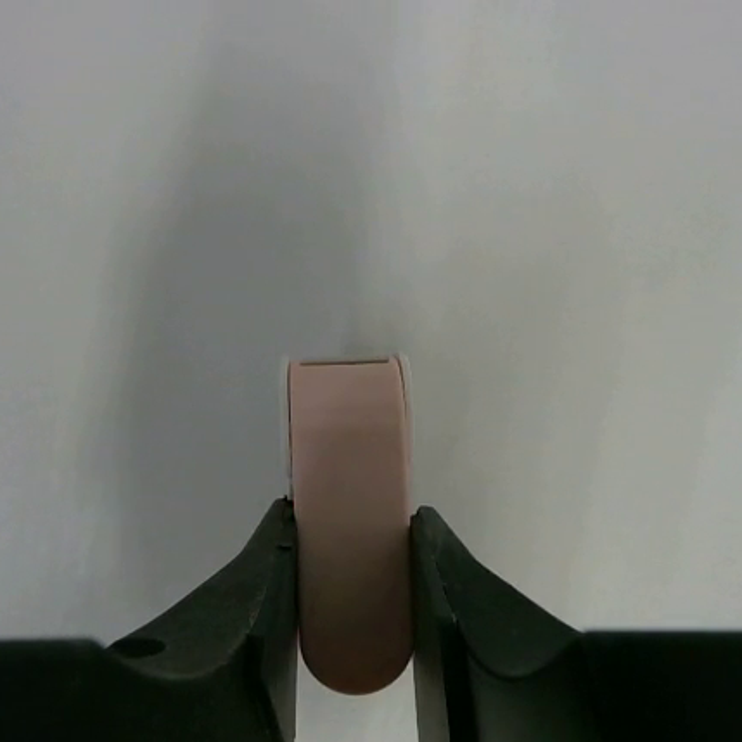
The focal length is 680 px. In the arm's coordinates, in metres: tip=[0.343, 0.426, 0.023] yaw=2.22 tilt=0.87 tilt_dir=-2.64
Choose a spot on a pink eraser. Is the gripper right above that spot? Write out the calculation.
Pink eraser: at (350, 469)
Going straight down, the gripper lands at: (357, 522)
Gap right in the image ≈ -0.004 m
Gap up in the image ≈ 0.013 m
Image right, in the arm's axes = (cos(yaw), sin(yaw)) = (cos(2.22), sin(2.22)) = (-0.605, 0.797)
Image up, in the arm's axes = (-sin(yaw), cos(yaw)) = (-0.797, -0.605)
Move = gap right × image right + gap up × image up = -0.004 × (-0.605, 0.797) + 0.013 × (-0.797, -0.605) = (-0.008, -0.011) m
Target = tip + move = (0.343, 0.426) + (-0.008, -0.011) = (0.335, 0.415) m
Distance to move = √((-0.008)² + (-0.011)²) = 0.014 m
Lined up (within 0.02 m)? 0.014 < 0.02, so yes
